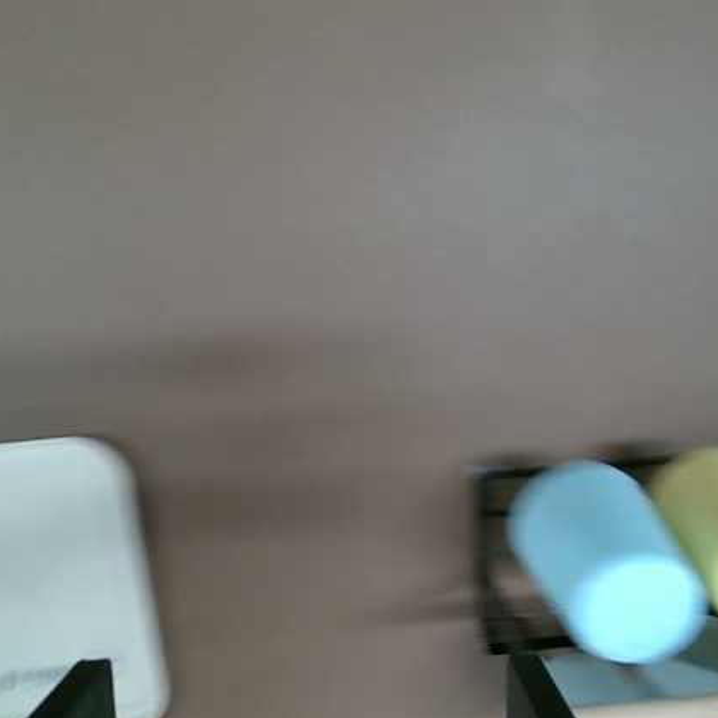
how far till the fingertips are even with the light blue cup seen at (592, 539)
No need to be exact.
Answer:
15 centimetres.
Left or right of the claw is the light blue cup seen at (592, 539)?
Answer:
Right.
